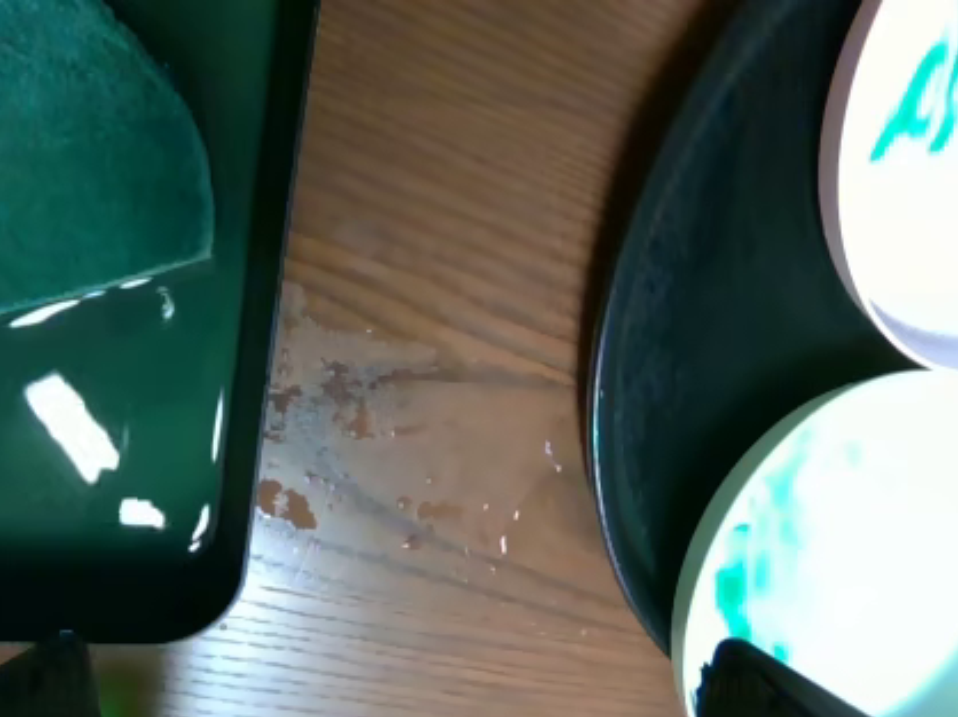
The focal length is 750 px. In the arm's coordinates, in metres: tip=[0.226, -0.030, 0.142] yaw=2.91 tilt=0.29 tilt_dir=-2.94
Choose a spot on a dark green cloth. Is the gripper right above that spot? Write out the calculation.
Dark green cloth: at (53, 138)
Spot straight below the gripper: (279, 385)
Gap right in the picture ≈ -0.051 m
Gap up in the picture ≈ 0.066 m
Picture right, in the arm's axes = (cos(yaw), sin(yaw)) = (cos(2.91), sin(2.91)) = (-0.973, 0.230)
Picture up, in the arm's axes = (-sin(yaw), cos(yaw)) = (-0.230, -0.973)
Move = gap right × picture right + gap up × picture up = -0.051 × (-0.973, 0.230) + 0.066 × (-0.230, -0.973) = (0.034, -0.076) m
Goal = tip + move = (0.226, -0.030) + (0.034, -0.076) = (0.260, -0.106) m
Distance to move = √(0.034² + (-0.076)²) = 0.083 m
Lined up (within 0.02 m)? 0.083 ≥ 0.02, so no
